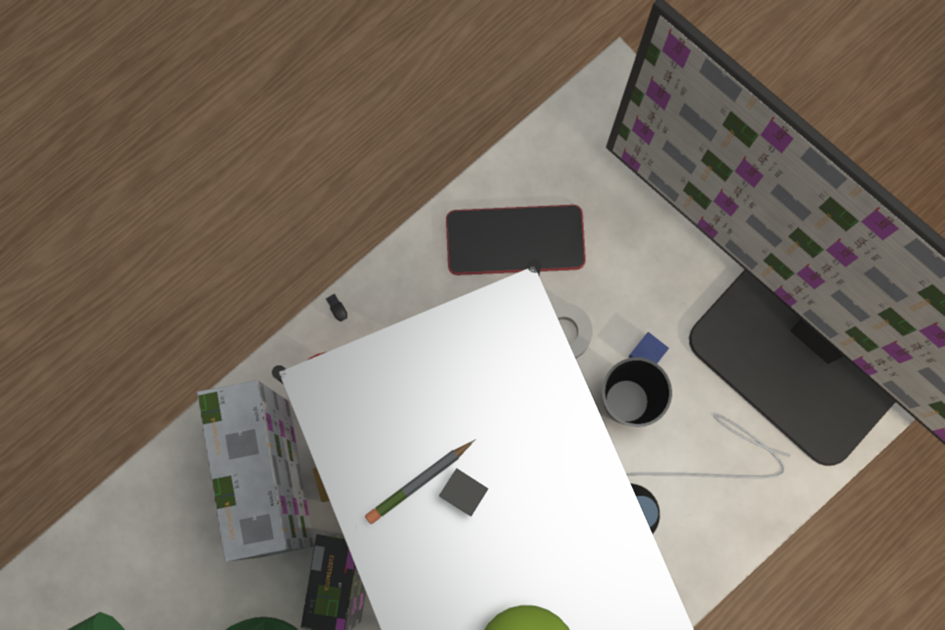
Using depth, how far is the block at pixel <650, 348> from pixel <628, 126>?
Answer:
~28cm
What's the distance from my viewpoint to the pencil at pixel <416, 483>?
Answer:
~86cm
what is distance of the block at pixel <650, 348> to the camera
Answer:
~141cm
